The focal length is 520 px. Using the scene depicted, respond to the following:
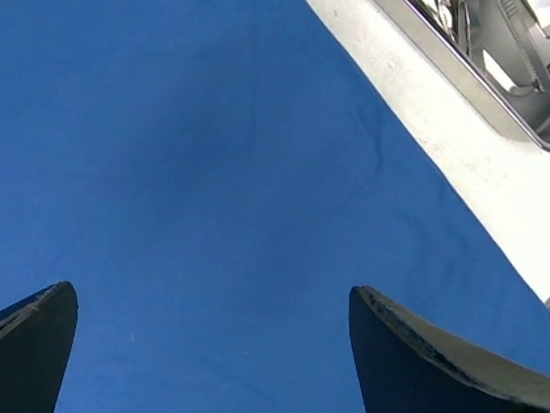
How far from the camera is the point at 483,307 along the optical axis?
0.40 metres

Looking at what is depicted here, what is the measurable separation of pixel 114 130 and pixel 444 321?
27.4 centimetres

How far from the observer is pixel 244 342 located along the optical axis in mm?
365

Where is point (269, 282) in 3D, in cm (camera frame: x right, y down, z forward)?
(-0.4, 5.4, 36.2)

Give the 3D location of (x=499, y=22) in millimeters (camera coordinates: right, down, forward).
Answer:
(151, -124, 368)

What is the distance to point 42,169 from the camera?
32.1 centimetres

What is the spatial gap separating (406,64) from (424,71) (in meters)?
0.01

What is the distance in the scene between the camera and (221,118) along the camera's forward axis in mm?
338

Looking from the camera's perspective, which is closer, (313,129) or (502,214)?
(313,129)

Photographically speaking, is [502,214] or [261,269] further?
[502,214]

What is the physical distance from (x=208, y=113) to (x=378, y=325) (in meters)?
0.24

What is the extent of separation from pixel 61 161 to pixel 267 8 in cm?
16.3

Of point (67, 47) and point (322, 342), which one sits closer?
point (67, 47)

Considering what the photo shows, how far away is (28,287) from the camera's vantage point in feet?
1.08

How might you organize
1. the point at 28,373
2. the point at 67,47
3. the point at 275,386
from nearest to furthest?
the point at 28,373, the point at 67,47, the point at 275,386

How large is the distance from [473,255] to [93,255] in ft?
0.89

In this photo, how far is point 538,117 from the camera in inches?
15.17

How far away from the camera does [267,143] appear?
34.7 centimetres

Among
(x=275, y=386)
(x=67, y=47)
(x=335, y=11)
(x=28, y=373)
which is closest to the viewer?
(x=28, y=373)

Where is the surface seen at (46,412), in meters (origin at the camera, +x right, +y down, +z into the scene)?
(-0.056, 0.050, 0.119)

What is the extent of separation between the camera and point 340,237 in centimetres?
36.7

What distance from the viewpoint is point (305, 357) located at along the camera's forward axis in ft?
1.23

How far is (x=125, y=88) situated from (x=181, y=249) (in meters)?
0.11
